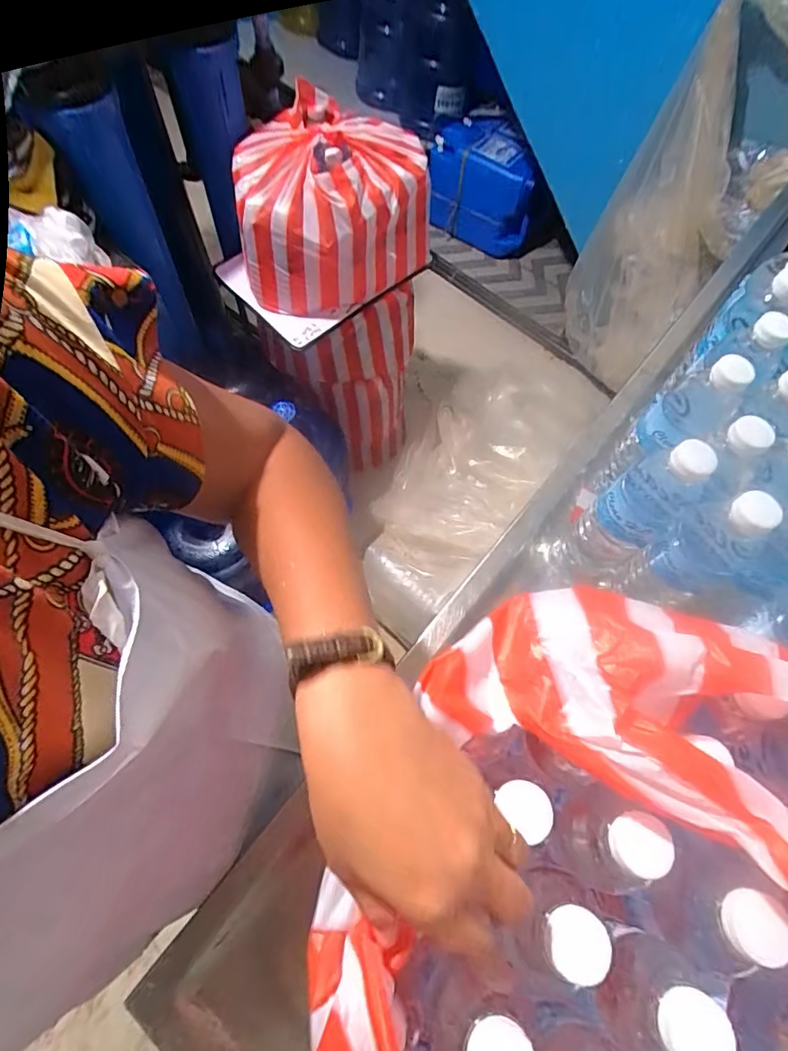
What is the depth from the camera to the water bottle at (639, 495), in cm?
48.6
